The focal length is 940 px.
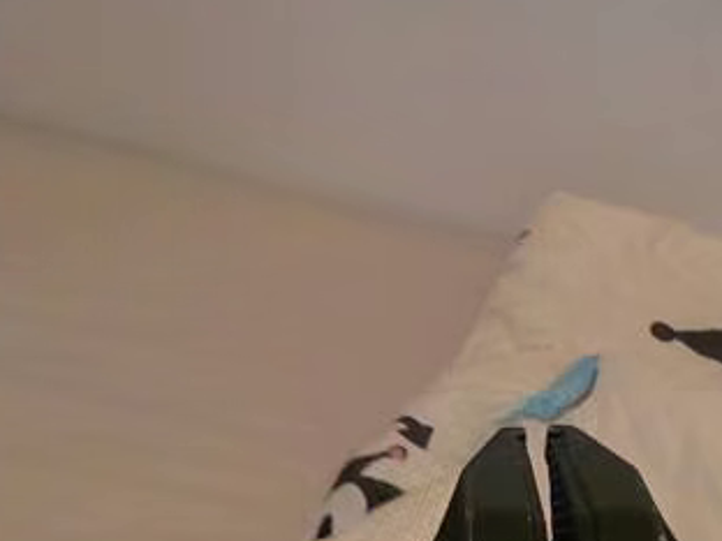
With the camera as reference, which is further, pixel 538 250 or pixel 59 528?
pixel 538 250

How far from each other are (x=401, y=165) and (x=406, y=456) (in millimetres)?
443

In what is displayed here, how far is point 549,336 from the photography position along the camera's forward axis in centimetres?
66.4

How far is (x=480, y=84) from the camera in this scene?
83.5 cm

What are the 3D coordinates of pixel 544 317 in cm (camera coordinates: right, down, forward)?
(13.6, 3.6, 68.6)

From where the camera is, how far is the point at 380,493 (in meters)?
0.474

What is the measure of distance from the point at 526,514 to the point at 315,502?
0.501 metres

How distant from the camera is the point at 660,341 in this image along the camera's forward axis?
65.6 centimetres

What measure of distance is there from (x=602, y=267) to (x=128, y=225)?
42.0cm

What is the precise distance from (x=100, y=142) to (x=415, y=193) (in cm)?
34.6

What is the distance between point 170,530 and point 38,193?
1.523 feet

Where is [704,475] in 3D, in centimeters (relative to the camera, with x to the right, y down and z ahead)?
(15.7, 9.4, 41.3)

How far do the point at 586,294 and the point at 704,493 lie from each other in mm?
309

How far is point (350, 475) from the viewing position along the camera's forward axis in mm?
492

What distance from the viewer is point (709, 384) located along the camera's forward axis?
0.458 metres

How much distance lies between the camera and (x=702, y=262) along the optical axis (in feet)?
2.396

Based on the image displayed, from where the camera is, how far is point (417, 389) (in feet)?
2.221

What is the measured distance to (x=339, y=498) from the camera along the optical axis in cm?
48.7

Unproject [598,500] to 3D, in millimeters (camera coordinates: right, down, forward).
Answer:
(22, 21, 85)
